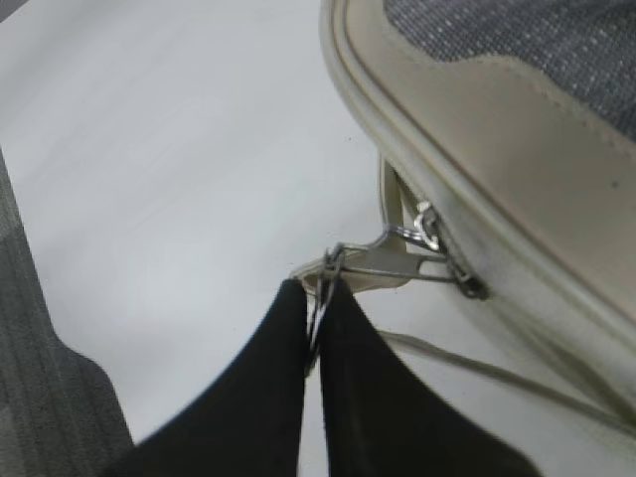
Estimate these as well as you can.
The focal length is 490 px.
Q1. Measure how much further back the spot at pixel (127, 90) is relative to the spot at pixel (438, 420). Report lengths in centimetres. A rough figure will do. Digits only.
A1. 27

Q2. Can you tell how far the spot at pixel (282, 100) is from the camera? Report lengths in centimetres. A rough figure will do. Digits only.
A2. 28

Q3. Please determine how far apart the spot at pixel (213, 86) and the spot at pixel (264, 21) are. Report lengths in centimetres. A rough figure will do. Digits only.
A3. 5

Q4. Looking at this photo, what's the depth of the spot at pixel (264, 21)? Report lengths in centimetres. A rough figure will do. Digits only.
A4. 31

Q5. camera to the spot at pixel (189, 149) distance pls
Report lengths in centimetres. A rough figure will do. Digits only.
A5. 30

Q6. From this vantage point, how far off is the spot at pixel (213, 86)? Report lengths in centimetres. A rough figure will do. Digits only.
A6. 31

